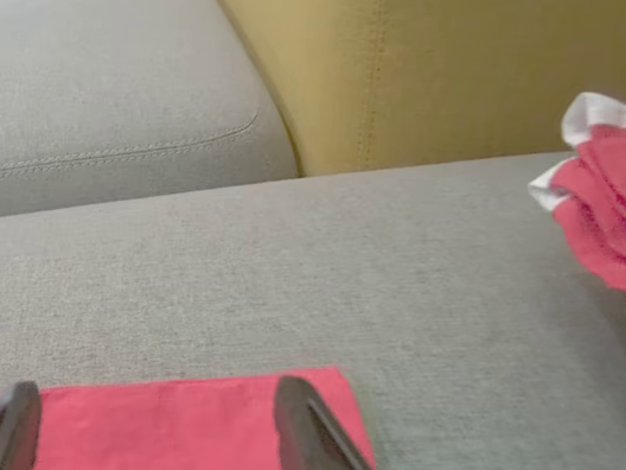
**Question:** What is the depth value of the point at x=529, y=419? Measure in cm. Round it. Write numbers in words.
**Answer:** Twenty centimetres.

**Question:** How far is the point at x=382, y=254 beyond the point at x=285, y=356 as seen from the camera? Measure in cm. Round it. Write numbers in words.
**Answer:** Seven centimetres.

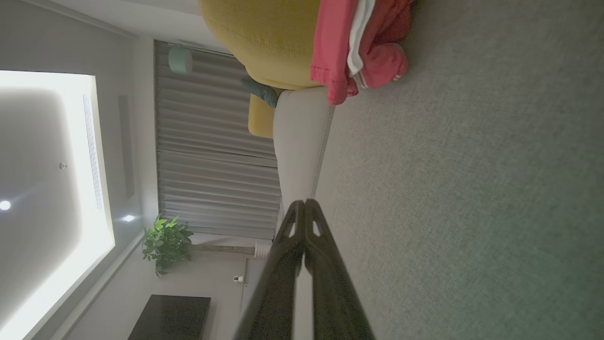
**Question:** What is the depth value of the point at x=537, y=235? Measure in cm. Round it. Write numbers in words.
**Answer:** Ten centimetres.

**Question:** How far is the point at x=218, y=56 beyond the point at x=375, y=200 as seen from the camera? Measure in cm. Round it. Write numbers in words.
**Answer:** Three hundred fourteen centimetres.

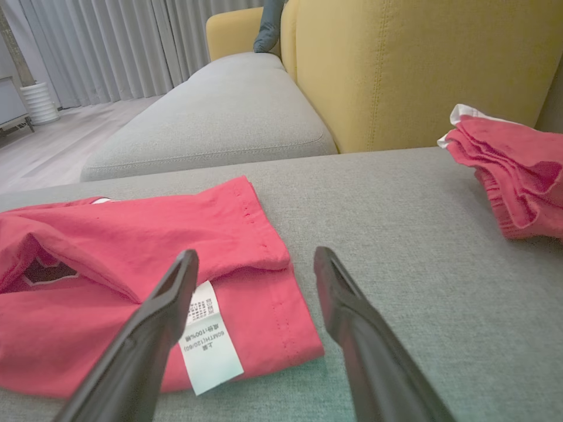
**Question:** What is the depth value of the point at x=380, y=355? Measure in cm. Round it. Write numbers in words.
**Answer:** Seven centimetres.

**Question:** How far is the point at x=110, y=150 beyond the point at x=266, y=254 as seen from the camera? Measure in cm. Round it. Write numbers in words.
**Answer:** Forty-one centimetres.

